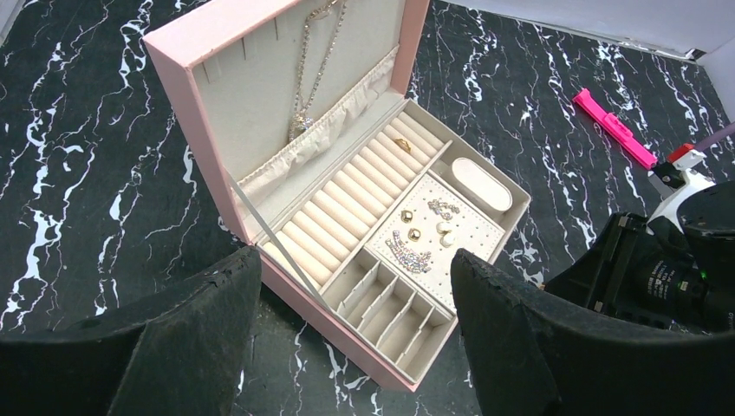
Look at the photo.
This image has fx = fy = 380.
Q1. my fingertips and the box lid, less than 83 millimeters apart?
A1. No

